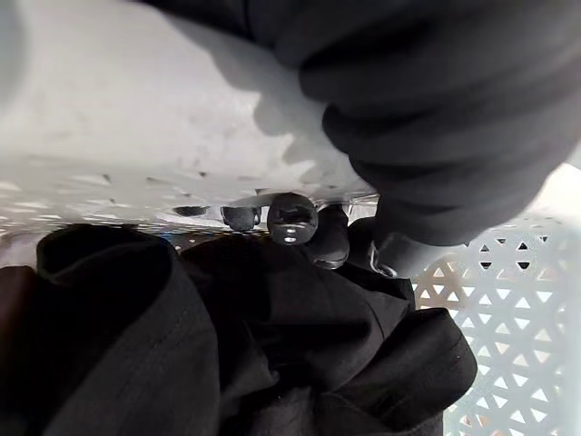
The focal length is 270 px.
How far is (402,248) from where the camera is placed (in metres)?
0.09

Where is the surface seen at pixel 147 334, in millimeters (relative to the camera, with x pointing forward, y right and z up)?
(78, -43, -31)

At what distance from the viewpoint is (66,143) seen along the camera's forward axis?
5.4cm

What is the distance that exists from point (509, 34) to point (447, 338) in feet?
0.50

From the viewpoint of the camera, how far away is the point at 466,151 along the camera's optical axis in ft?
0.16

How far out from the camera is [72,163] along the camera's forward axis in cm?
6.1

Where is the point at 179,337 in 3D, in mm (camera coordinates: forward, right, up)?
(88, -38, -35)

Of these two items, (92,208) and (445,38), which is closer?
(445,38)

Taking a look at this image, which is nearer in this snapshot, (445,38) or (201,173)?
(445,38)

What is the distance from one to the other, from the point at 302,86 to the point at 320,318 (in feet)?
0.34

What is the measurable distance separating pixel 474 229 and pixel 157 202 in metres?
0.10

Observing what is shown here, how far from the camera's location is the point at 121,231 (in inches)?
4.96

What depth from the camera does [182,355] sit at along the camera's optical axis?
0.288 feet

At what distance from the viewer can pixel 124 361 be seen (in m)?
0.07

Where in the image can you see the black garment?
(228, 345)

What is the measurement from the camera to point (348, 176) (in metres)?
0.09

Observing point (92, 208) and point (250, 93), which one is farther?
point (92, 208)

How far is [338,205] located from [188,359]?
3.11 inches
